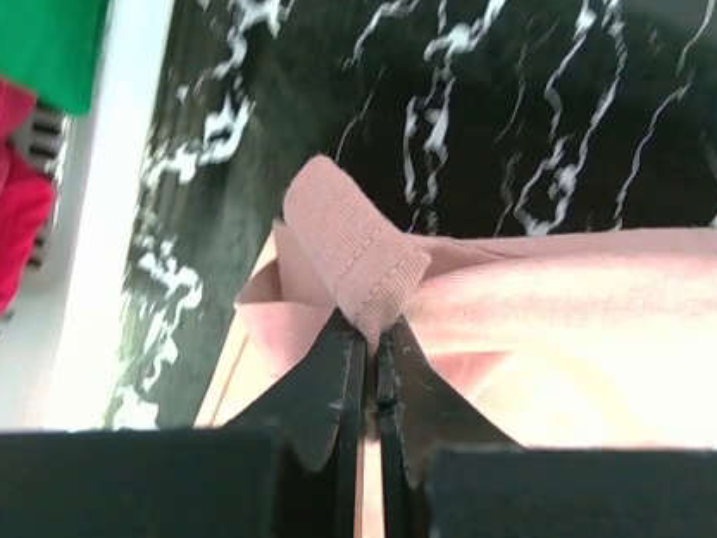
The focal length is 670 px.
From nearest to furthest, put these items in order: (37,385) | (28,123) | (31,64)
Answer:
(31,64) → (37,385) → (28,123)

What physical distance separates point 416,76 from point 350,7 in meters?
0.039

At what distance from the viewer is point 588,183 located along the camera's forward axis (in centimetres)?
30.6

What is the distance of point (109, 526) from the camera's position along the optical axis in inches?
1.36

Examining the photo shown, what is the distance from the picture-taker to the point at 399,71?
0.282 metres

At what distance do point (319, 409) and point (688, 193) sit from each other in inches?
11.06

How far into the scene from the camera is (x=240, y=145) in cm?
28.5

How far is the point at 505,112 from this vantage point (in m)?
0.292

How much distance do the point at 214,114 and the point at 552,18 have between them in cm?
15.0

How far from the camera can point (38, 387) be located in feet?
0.802

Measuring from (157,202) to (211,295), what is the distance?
1.87 inches

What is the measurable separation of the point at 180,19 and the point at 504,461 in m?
0.265

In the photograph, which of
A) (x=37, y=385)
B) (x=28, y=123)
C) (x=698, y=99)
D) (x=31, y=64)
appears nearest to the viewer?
(x=31, y=64)

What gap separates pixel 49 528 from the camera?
0.032 metres

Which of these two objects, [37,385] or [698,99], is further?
[698,99]

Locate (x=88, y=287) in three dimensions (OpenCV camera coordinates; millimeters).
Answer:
(-75, 5, 189)

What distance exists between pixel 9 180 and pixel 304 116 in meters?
0.118

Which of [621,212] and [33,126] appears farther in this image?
[621,212]

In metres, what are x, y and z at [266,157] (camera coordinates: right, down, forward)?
(-0.039, -0.048, 0.288)

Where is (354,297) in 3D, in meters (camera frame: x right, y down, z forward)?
(-0.001, 0.006, 0.135)

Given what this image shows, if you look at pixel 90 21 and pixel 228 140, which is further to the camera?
pixel 228 140

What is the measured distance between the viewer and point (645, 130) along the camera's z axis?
301mm

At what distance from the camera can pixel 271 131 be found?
0.285 metres
